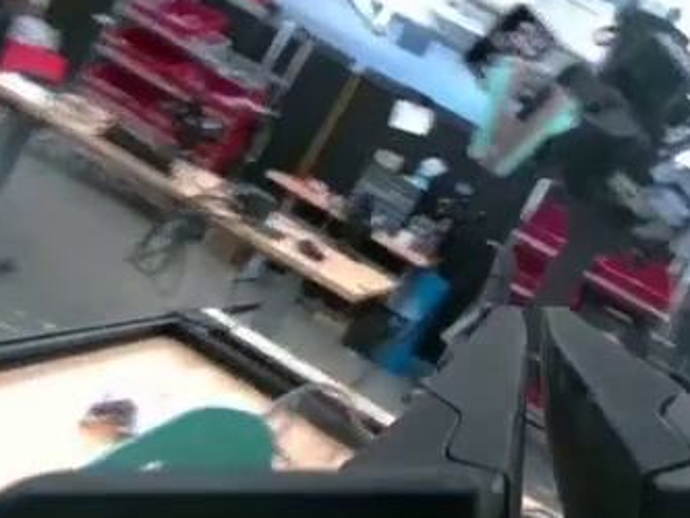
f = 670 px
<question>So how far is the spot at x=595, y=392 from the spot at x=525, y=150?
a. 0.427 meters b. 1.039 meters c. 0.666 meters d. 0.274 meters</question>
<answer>d</answer>
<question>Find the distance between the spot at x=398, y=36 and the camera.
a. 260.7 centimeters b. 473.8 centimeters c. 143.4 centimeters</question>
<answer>b</answer>
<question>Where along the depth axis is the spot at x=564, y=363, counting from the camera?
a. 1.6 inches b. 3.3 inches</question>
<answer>b</answer>
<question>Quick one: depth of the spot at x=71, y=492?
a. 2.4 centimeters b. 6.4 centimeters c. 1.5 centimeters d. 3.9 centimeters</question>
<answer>d</answer>
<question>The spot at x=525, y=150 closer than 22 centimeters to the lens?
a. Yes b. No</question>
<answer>b</answer>
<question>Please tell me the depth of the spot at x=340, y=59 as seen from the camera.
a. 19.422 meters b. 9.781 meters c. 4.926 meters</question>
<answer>c</answer>
